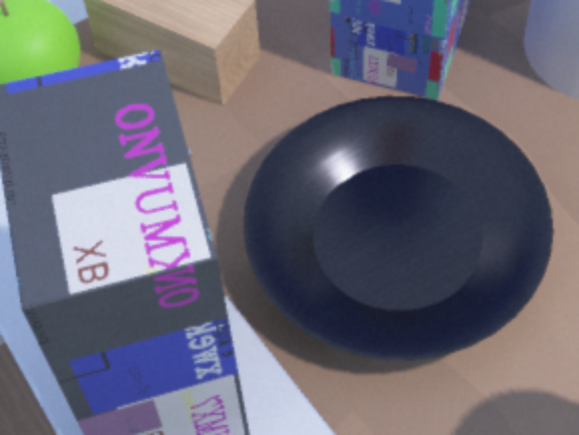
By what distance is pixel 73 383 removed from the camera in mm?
412

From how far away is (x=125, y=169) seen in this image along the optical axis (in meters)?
0.388

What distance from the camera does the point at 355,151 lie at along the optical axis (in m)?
0.575

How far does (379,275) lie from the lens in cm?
54.2

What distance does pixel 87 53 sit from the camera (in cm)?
62.9

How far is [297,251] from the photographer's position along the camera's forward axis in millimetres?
546

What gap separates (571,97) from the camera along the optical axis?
599mm

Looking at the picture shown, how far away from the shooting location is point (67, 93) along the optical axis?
407 millimetres
